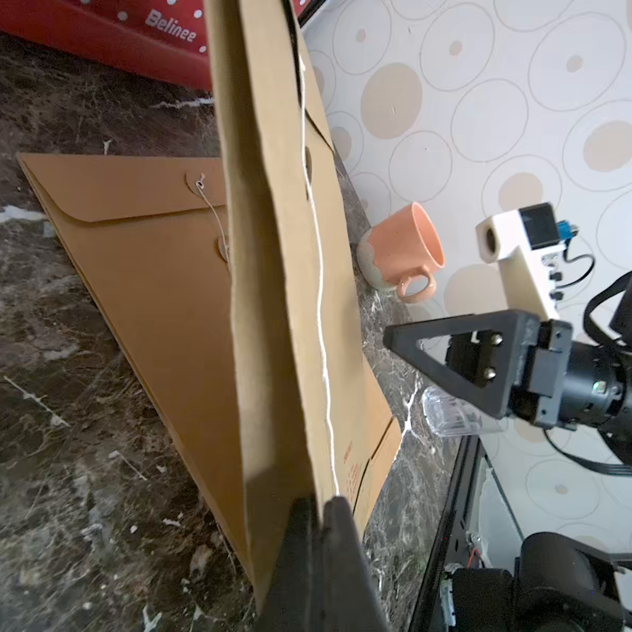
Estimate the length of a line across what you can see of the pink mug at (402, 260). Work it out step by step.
Actual size ≈ 12.1 cm
Edge pixels: (368, 281), (438, 239)
Apparent size = √((438 − 368)² + (281 − 239)²) = 82 px
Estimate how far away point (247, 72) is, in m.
0.076
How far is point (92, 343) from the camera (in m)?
0.193
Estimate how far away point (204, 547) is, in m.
0.201
